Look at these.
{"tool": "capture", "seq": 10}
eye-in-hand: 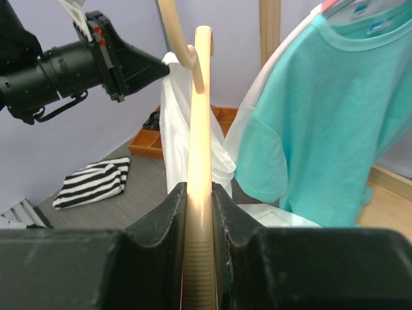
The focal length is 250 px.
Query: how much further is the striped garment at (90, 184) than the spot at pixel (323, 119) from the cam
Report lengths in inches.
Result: 15.9in
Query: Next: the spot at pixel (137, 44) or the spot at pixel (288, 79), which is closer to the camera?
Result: the spot at pixel (288, 79)
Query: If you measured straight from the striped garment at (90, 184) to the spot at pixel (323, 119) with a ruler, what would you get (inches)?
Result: 27.4in
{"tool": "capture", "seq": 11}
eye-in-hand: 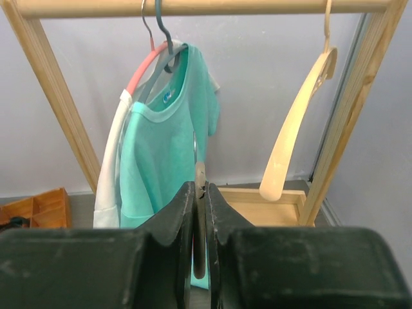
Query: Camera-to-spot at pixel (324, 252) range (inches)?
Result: 1.2in
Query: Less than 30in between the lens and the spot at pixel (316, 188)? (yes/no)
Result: yes
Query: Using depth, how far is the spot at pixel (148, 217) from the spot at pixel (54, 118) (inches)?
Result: 20.8in
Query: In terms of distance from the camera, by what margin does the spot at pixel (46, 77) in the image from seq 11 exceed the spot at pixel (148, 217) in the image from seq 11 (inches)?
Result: 3.4in
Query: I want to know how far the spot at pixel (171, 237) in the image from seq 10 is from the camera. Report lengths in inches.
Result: 2.9in
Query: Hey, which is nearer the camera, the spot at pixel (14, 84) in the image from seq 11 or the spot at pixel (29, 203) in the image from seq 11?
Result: the spot at pixel (14, 84) in the image from seq 11
